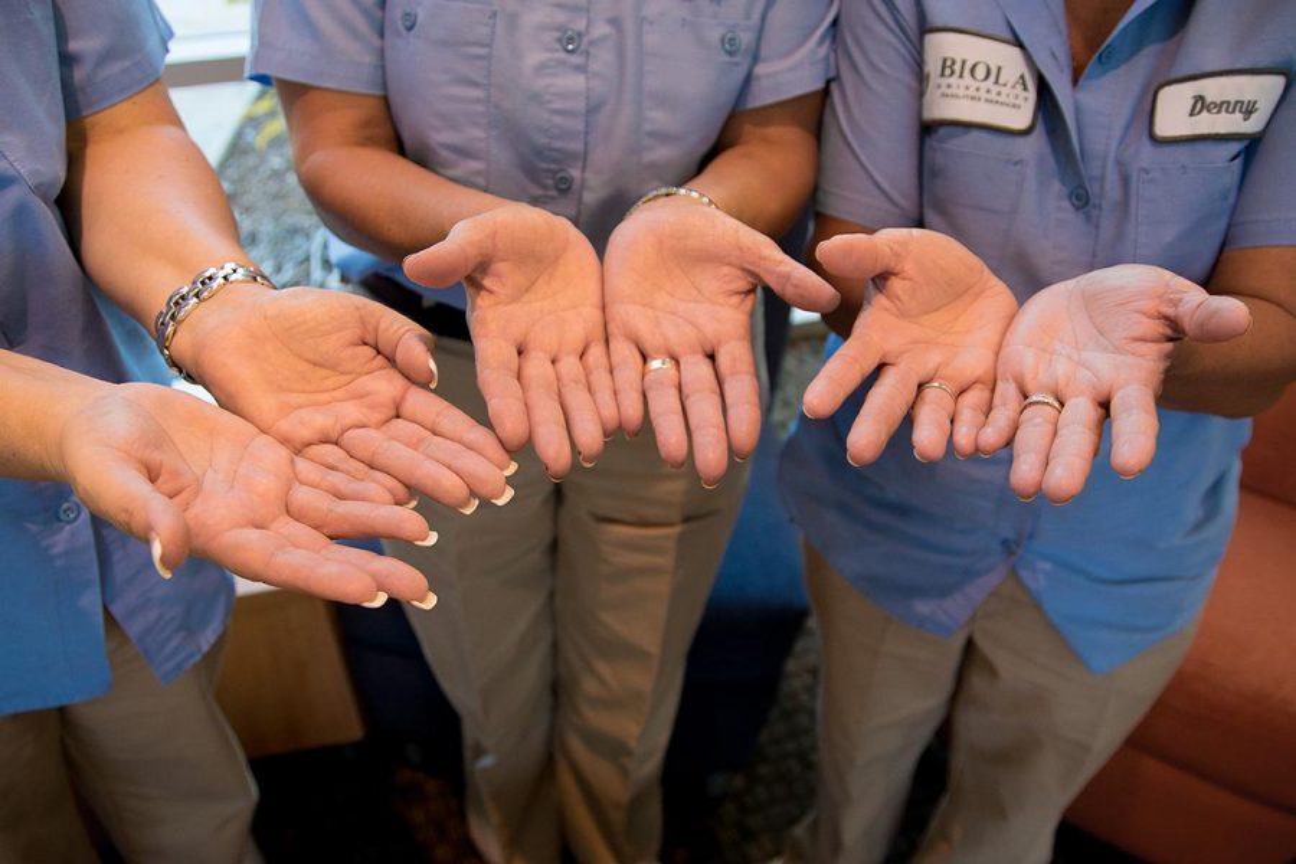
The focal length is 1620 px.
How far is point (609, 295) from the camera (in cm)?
97.9
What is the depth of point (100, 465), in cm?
79.8
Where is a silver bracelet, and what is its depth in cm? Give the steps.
Position in the image: (196, 297)
Edge pixels: (157, 342), (245, 264)
Apparent span = √((245 - 157)² + (342 - 264)²) = 118 px
Actual span ≈ 6.9 cm
Distance from the camera = focal length × actual span / apparent span = 1620 × 6.9 / 118 = 94.7 cm
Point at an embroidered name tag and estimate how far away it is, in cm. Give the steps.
Position in the image: (1217, 105)
Edge pixels: (1152, 118), (1285, 88)
Apparent span = √((1285 - 1152)² + (118 - 88)²) = 136 px
Actual span ≈ 7.7 cm
Distance from the camera = focal length × actual span / apparent span = 1620 × 7.7 / 136 = 91.7 cm
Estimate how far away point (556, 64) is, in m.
0.987
